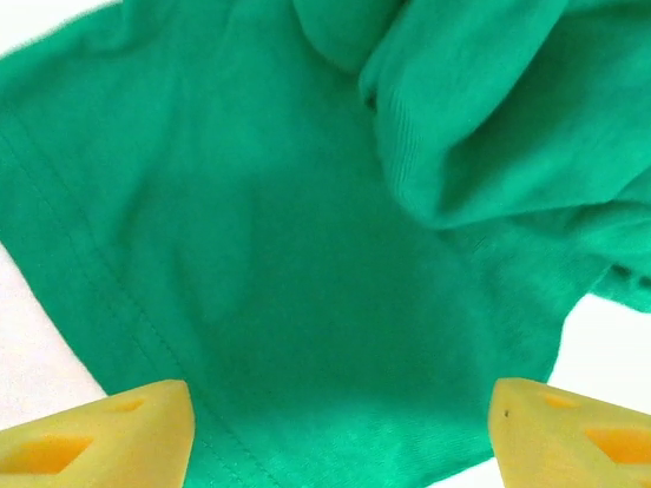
What is the distance between the camera and the spot at 183,360?
0.133m
distance from camera to the spot at 177,237?
0.136m
Determine whether the spot at 408,460 is positioned at a distance of less than 0.068m from the camera.
nope
What depth would a depth sensor at the camera report for the spot at 179,158?
0.139m
The spot at 106,111: more than 0.057m from the lens or not?
yep
